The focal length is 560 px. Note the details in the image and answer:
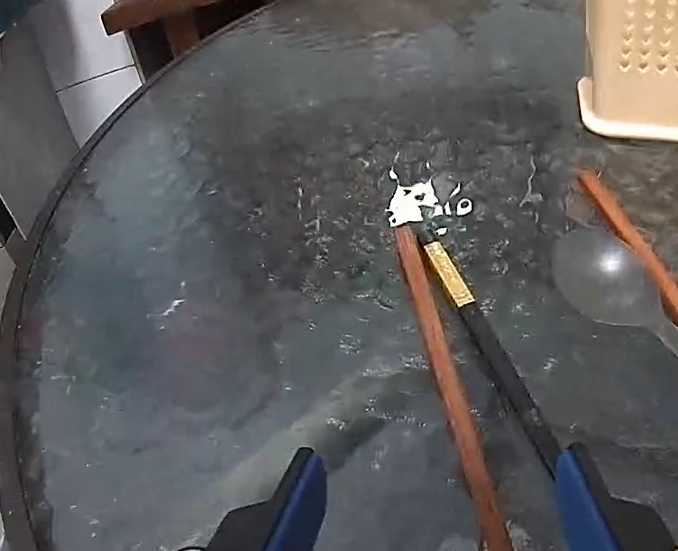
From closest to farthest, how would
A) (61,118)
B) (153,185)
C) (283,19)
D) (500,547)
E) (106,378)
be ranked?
(500,547) < (106,378) < (153,185) < (283,19) < (61,118)

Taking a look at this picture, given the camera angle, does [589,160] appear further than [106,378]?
Yes

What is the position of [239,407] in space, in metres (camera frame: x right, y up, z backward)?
(-0.034, -0.043, -0.179)

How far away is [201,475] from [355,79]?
0.256 m

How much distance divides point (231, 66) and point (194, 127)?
9.2cm

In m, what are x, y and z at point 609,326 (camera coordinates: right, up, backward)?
(0.089, -0.016, -0.166)

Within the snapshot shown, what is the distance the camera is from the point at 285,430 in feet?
0.554

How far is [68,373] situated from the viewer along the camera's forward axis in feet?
0.685

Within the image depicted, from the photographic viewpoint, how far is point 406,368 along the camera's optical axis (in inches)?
6.86

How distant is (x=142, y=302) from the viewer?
0.746ft

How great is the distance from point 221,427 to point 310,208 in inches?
4.28

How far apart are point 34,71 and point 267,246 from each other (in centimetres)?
80.0

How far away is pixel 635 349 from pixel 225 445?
136mm

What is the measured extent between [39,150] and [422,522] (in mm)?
890

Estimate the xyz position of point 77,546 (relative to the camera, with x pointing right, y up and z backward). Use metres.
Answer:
(-0.091, -0.086, -0.153)

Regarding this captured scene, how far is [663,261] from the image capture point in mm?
182

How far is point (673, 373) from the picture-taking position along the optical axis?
0.148 metres

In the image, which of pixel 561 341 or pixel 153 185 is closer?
pixel 561 341

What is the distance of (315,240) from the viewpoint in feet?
0.753

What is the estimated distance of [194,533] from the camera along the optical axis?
0.493 ft

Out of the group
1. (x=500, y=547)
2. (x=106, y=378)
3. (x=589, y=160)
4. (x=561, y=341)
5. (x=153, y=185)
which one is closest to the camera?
(x=500, y=547)

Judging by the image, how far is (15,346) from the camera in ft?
0.748
